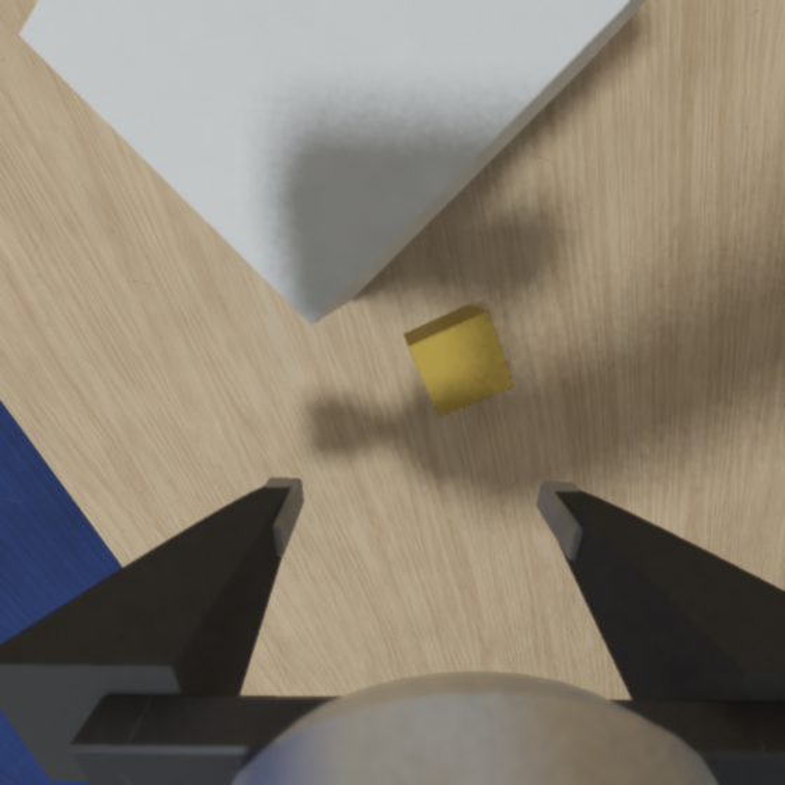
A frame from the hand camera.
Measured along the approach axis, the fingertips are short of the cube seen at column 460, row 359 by one inch.
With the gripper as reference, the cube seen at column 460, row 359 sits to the right.
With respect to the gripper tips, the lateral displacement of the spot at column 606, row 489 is four inches to the right.
